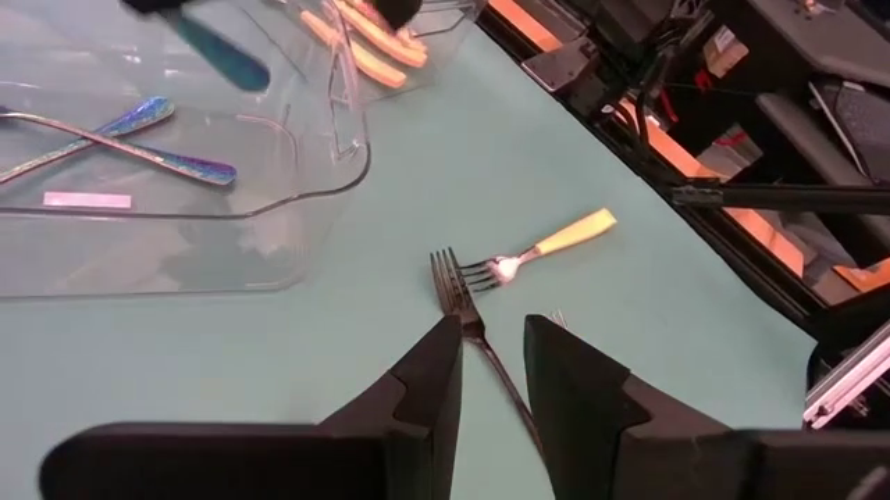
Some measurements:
If this photo were printed on thin paper and viewed from the front, which side would the tan handle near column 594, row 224 be on, right or left?
=> right
Once the picture is rotated 180 degrees, which would have the larger top-origin y pixel value, the dark fork near column 455, row 300 or the tan handle?
=> the tan handle
Seen from the wrist camera, if the gripper carried a box over to the tan handle, which way would the gripper move, right or left?
=> right
